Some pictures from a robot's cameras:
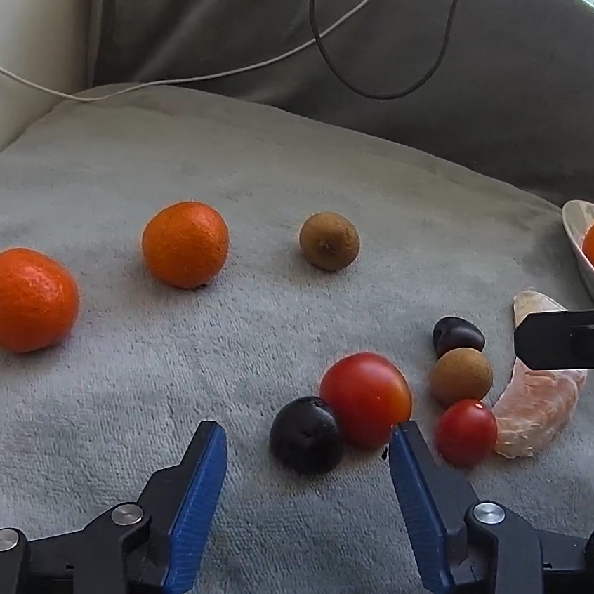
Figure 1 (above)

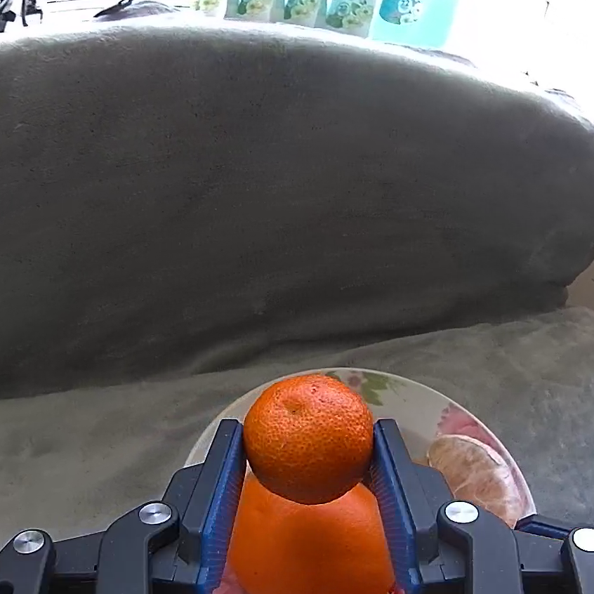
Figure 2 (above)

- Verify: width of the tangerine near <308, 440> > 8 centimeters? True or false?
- False
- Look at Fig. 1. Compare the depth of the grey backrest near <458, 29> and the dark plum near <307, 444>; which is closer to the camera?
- The dark plum
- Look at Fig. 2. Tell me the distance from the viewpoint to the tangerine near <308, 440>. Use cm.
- 10.5 centimeters
